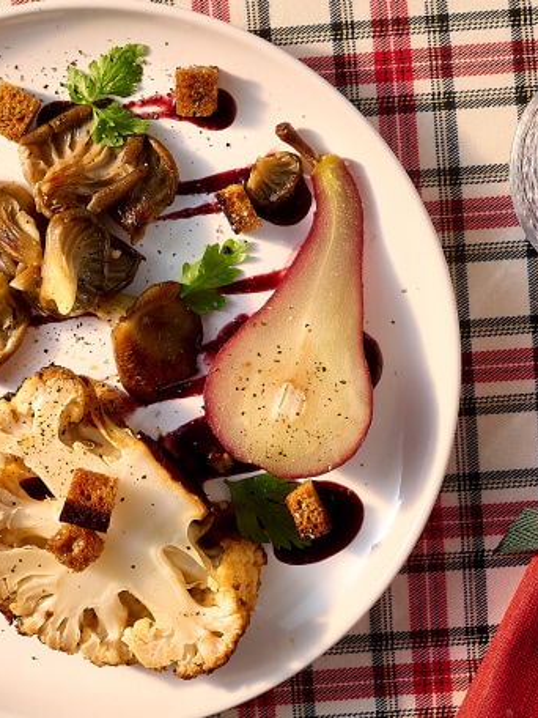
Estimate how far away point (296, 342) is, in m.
0.75
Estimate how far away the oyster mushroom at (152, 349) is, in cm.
75.2
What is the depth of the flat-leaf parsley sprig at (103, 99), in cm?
75.2
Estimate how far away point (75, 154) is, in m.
0.75
